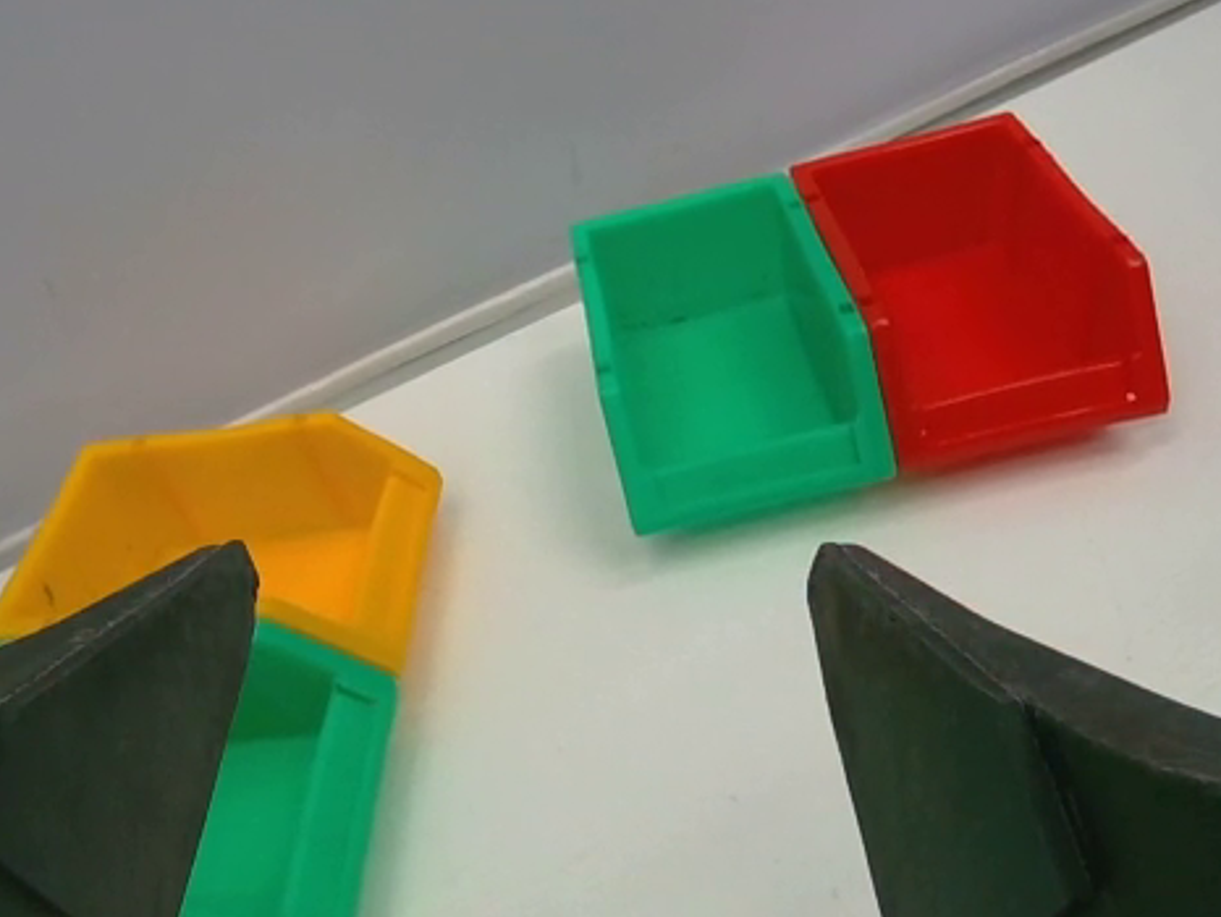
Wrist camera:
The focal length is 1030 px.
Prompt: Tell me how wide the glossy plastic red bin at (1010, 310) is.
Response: Roughly 11.9 centimetres

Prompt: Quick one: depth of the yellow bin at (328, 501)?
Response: Roughly 52.7 centimetres

